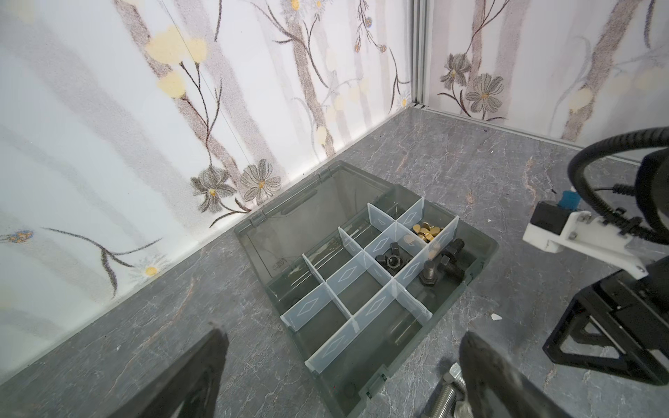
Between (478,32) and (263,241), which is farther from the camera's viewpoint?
(478,32)

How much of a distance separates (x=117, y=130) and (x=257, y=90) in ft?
0.828

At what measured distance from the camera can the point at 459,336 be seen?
1.007ft

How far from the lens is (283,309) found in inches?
14.69

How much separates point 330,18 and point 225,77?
0.914ft

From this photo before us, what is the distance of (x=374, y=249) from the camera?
377mm

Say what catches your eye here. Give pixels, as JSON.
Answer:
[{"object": "lid", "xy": [279, 262]}]

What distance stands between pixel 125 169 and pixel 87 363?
0.306 meters

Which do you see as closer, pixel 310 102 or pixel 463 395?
pixel 463 395

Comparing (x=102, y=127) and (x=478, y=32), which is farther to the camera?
(x=478, y=32)

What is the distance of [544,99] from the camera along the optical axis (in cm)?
57.3

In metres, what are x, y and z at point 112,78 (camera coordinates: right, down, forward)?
(-0.358, -0.185, 0.361)

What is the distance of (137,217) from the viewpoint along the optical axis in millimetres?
451

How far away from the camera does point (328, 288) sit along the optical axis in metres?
0.326

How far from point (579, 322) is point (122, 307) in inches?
26.87

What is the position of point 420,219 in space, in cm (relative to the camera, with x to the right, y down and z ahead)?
(14.7, 2.4, 43.8)

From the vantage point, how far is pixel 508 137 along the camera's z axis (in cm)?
56.4

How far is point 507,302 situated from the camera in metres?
0.324
